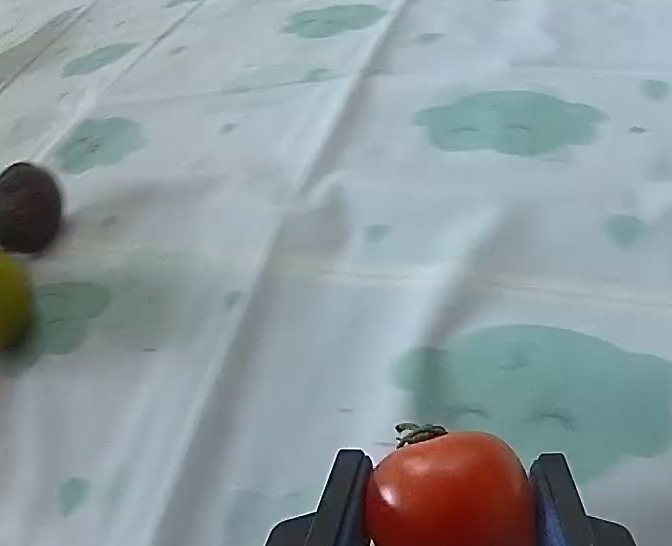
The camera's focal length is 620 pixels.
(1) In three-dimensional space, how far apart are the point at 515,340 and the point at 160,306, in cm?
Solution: 11.6 cm
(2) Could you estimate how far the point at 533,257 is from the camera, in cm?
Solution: 17.2 cm
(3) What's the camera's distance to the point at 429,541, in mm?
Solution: 100 mm
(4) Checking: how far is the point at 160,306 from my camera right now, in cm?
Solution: 20.2 cm
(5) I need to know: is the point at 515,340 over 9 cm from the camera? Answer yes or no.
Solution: yes
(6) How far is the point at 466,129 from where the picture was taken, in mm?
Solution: 224 mm
